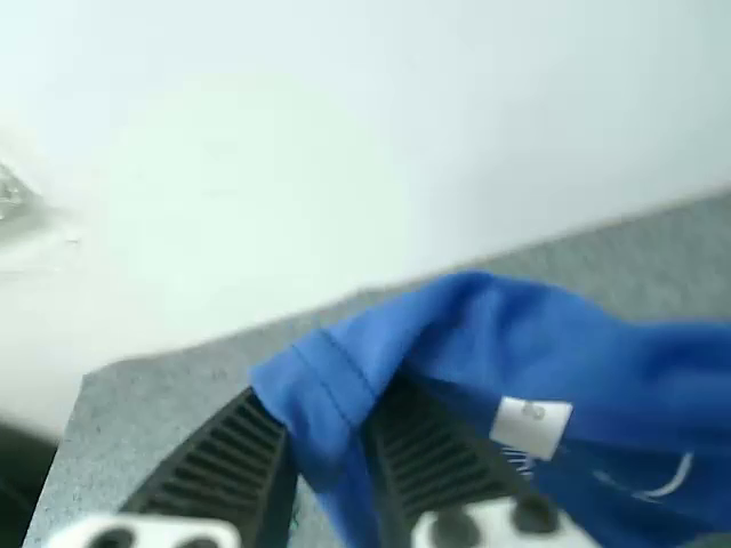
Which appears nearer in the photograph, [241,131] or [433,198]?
[241,131]

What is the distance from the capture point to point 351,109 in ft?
1.394

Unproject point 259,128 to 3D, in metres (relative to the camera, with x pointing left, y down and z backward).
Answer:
(0.087, -0.123, -0.431)

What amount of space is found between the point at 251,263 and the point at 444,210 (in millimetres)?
208

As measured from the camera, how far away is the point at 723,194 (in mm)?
512

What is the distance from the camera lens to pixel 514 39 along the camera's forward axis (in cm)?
39.6

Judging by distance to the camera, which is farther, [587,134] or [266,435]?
[587,134]

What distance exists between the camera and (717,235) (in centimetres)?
48.5

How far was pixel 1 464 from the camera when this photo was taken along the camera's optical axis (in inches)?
27.75

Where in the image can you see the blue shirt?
(548,365)

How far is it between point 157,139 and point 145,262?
148 mm

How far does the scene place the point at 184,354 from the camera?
2.059ft

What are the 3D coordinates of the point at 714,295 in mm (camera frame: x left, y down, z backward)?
(-303, 17, -446)

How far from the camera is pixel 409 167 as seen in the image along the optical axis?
0.471 meters

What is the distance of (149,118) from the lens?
0.417 m

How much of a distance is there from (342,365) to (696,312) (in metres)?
0.436

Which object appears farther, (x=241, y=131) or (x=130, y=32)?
(x=241, y=131)
